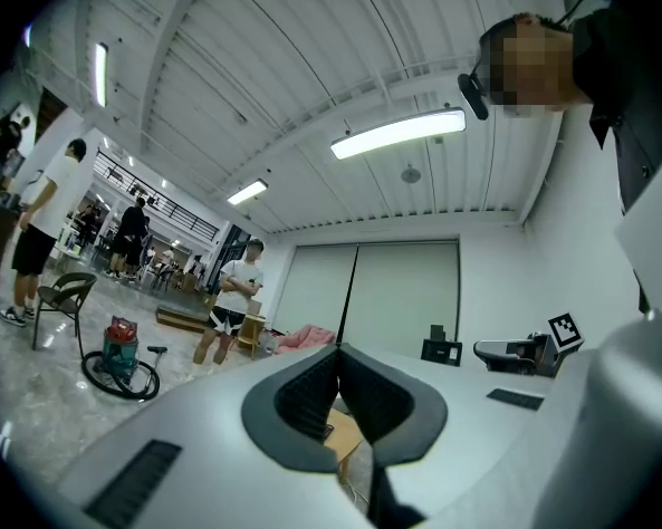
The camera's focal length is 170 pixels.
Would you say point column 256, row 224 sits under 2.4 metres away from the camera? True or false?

False

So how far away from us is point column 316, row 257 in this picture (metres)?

Roughly 3.80 metres

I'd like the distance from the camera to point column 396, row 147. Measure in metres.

Roughly 1.58 metres

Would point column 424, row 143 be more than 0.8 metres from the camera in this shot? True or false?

True

